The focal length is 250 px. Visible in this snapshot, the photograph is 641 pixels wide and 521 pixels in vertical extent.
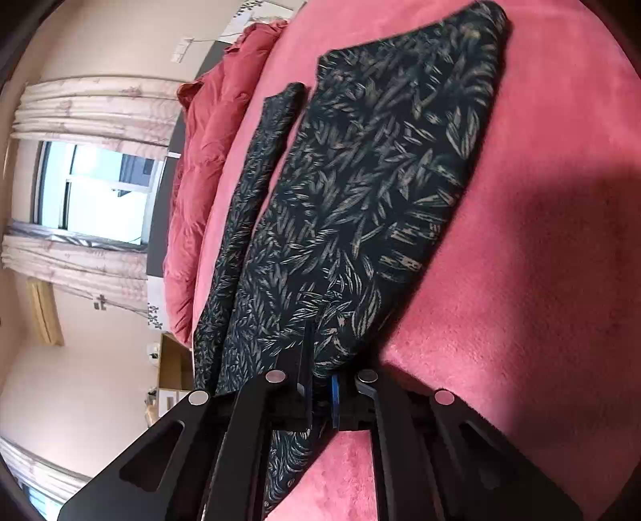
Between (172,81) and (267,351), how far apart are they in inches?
75.08

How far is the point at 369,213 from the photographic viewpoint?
0.290 feet

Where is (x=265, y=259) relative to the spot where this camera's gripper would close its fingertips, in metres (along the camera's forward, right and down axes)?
(0.025, -0.036, -0.041)

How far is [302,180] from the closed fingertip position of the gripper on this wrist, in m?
0.085

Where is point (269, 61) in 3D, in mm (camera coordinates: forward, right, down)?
(582, -168, -668)

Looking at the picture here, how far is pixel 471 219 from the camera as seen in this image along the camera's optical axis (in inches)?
2.59

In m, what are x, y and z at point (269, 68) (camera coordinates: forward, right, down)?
(0.517, -0.146, -0.556)

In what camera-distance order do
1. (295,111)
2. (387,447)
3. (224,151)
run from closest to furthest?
(387,447) < (295,111) < (224,151)

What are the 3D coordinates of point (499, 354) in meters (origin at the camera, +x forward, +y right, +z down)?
(0.052, 0.048, 0.024)

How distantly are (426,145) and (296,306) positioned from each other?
0.090m

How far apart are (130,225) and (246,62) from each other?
1.506 meters

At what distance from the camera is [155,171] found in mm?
1425

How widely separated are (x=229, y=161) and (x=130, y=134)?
1.253m

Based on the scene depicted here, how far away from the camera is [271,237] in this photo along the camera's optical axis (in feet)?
0.498

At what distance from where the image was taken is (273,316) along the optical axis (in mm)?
137

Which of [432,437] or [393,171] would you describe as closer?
[432,437]

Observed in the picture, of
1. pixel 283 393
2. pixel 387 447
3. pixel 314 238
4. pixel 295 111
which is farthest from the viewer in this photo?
pixel 295 111

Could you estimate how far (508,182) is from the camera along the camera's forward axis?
0.179ft

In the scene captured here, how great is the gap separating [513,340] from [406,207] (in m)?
0.053

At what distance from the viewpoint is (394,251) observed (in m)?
0.079

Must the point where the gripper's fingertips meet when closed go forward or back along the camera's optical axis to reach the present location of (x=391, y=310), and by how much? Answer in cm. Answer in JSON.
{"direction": "back", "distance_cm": 4.4}

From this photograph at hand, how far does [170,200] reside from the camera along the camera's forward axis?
1.413 meters

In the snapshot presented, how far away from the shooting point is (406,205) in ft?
0.250

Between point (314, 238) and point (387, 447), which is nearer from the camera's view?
point (387, 447)

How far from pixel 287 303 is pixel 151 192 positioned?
1.951m

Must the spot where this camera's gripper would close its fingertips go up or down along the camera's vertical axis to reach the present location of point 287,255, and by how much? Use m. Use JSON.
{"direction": "up", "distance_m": 0.043}

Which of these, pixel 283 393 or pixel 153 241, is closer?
pixel 283 393
